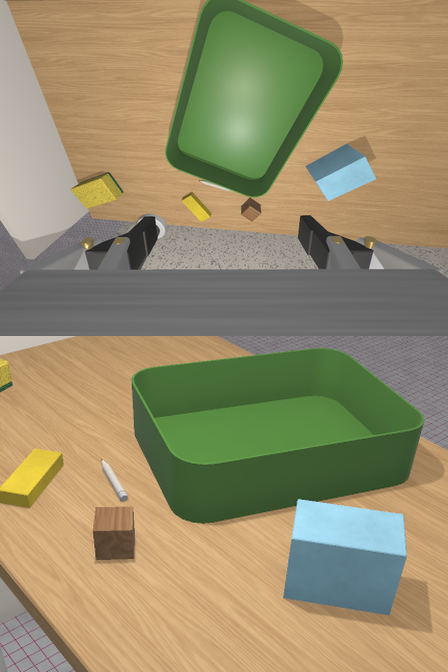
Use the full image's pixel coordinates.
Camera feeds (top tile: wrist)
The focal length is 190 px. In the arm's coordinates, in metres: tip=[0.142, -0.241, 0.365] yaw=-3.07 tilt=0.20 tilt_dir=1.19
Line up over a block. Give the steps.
Block: at (340, 171)
Where the gripper would land: (239, 116)
Offset right in the image ≈ 0.203 m
Offset up in the image ≈ -0.092 m
Image right, in the arm's axes = (cos(yaw), sin(yaw)) = (cos(-3.07), sin(-3.07)) = (-0.997, -0.072)
Image up, in the arm's axes = (-sin(yaw), cos(yaw)) = (0.072, -0.997)
Move = offset right × image right + offset up × image up = 0.203 × (-0.997, -0.072) + (-0.092) × (0.072, -0.997) = (-0.209, 0.077) m
Goal = tip + move = (0.142, -0.241) + (-0.209, 0.077) = (-0.067, -0.164) m
Distance to move = √((-0.209)² + 0.077²) = 0.223 m
Lined up before the move (within 0.02 m)? 0.223 ≥ 0.02, so no
